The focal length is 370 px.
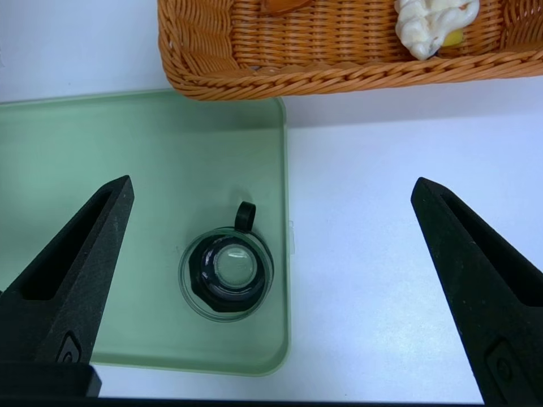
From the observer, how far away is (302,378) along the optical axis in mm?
340

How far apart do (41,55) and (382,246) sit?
0.40 m

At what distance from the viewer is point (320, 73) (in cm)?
25.2

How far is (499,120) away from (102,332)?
418 mm

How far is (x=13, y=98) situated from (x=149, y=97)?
0.524 feet

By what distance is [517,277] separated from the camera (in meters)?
0.09

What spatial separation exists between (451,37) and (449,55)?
0.03 m

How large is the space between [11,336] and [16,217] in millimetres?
387

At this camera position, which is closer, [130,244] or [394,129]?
[394,129]

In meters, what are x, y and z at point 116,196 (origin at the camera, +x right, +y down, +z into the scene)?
(-0.045, -0.002, 0.102)

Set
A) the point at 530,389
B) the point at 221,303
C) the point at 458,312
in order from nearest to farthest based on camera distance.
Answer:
1. the point at 530,389
2. the point at 458,312
3. the point at 221,303

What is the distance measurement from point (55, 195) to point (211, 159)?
17.4 centimetres

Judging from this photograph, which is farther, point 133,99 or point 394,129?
point 133,99

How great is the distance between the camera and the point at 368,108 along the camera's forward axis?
0.34m

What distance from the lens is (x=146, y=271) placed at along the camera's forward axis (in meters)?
0.36

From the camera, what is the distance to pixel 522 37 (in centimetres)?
28.9

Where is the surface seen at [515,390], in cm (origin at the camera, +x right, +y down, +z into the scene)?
(4.7, 3.6, 7.4)

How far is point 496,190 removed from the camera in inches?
12.78

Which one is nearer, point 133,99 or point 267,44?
point 267,44

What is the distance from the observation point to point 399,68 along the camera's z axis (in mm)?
246

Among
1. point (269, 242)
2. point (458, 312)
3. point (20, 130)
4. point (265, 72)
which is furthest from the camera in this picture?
point (20, 130)

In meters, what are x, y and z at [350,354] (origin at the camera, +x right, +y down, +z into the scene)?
(0.070, 0.137, 0.336)

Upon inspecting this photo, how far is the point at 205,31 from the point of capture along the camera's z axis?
30.1 centimetres
